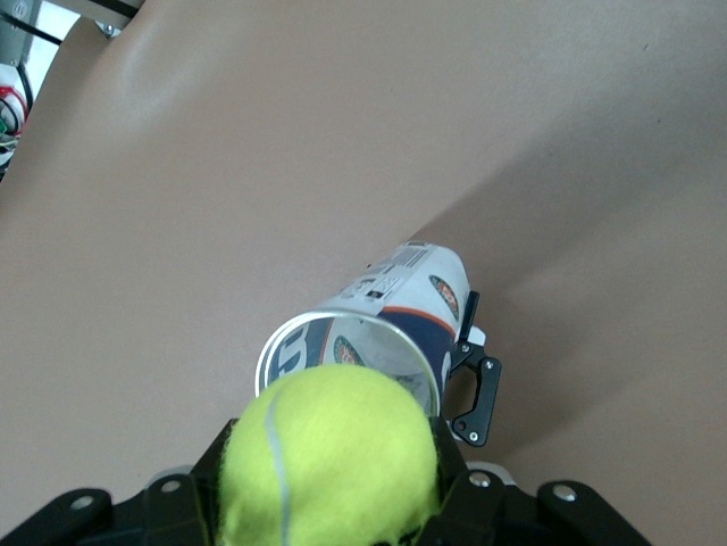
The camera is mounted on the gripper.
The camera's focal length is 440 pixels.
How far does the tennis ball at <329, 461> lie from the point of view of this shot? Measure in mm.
112 millimeters
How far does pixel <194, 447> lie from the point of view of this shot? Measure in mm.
477 millimeters
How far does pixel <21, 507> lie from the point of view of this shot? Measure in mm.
580 millimeters
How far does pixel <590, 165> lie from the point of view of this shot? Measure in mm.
314 millimeters
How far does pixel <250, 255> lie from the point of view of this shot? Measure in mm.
405 millimeters
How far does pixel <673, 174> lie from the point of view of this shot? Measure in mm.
301 millimeters
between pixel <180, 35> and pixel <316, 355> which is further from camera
pixel <180, 35>
